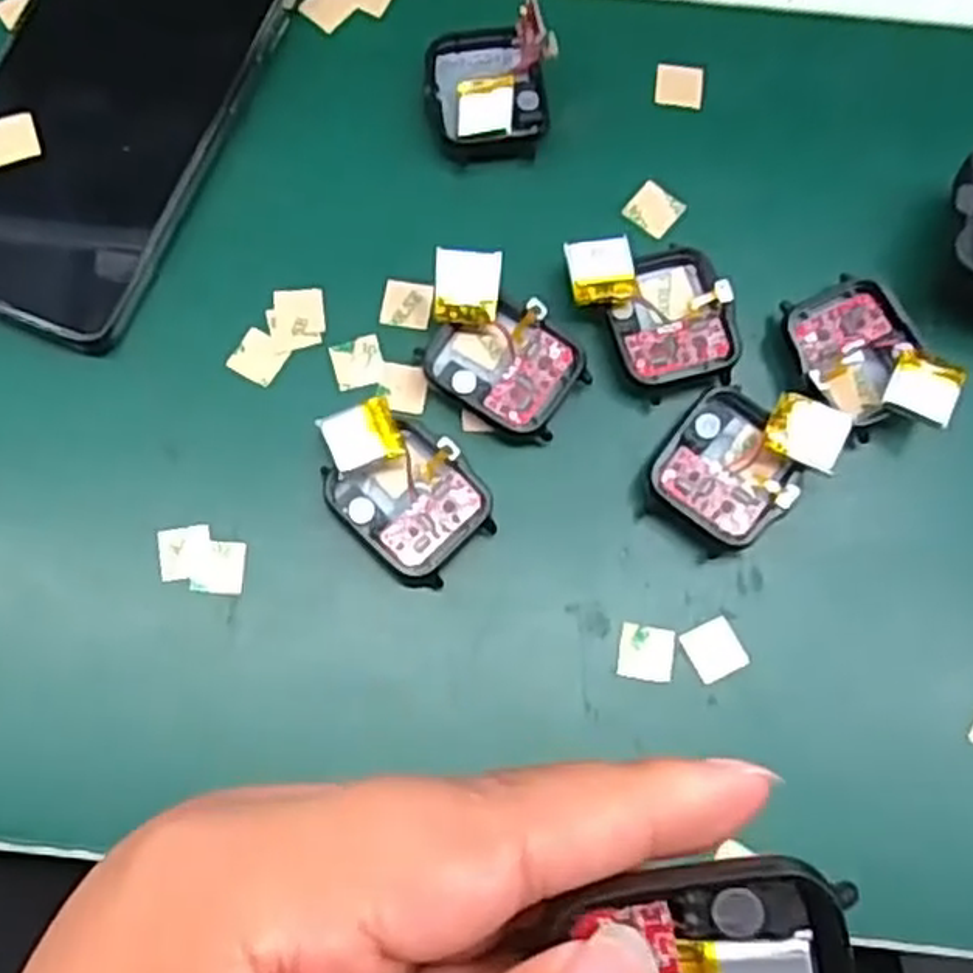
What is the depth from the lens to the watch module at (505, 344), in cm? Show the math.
Edges: (436, 248), (564, 401)
Physical span across the line of sight ≈ 6.1 cm
Span in pixels = √((564 - 436)² + (401 - 248)²) = 199 px
Focal length ≈ 1000 px
Distance = focal length × physical span / span in pixels = 1000 × 6.1 / 199 = 30.7 cm
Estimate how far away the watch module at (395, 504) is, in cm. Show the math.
Edges: (318, 419), (451, 559)
Physical span across the line of sight ≈ 5.7 cm
Span in pixels = √((451 - 318)² + (559 - 419)²) = 193 px
Distance = focal length × physical span / span in pixels = 1000 × 5.7 / 193 = 29.5 cm
